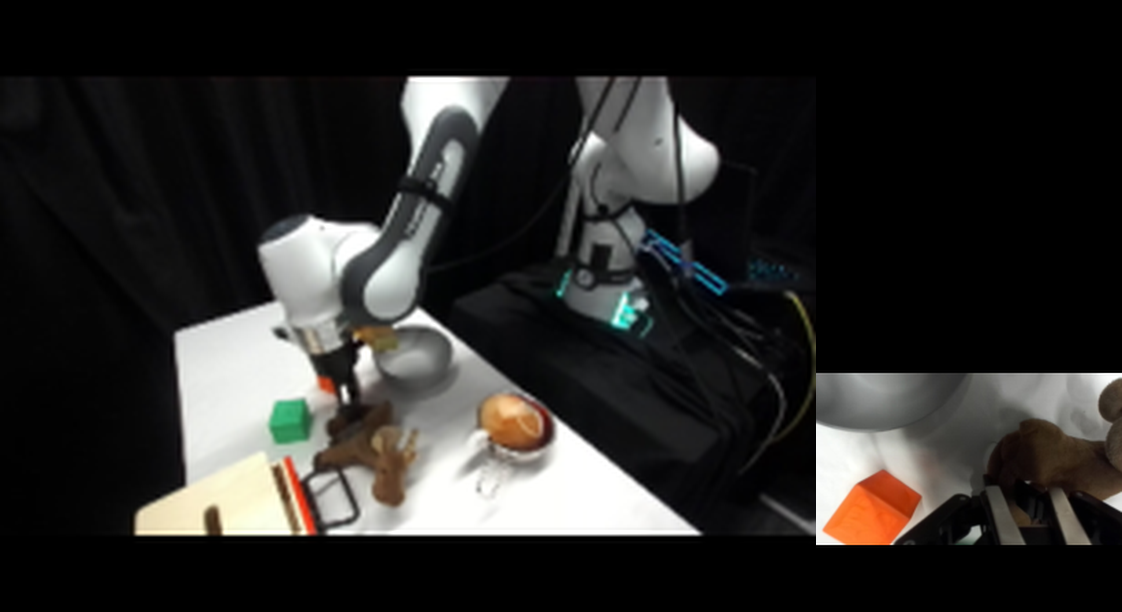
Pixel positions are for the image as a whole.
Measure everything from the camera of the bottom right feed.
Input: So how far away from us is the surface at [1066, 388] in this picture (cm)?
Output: 18.7 cm
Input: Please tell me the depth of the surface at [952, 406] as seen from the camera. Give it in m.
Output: 0.181 m
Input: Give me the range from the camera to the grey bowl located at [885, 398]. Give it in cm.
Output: 16.7 cm
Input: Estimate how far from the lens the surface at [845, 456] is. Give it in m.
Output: 0.183 m
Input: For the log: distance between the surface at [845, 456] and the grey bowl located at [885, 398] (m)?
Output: 0.080 m
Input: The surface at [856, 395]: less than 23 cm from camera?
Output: yes
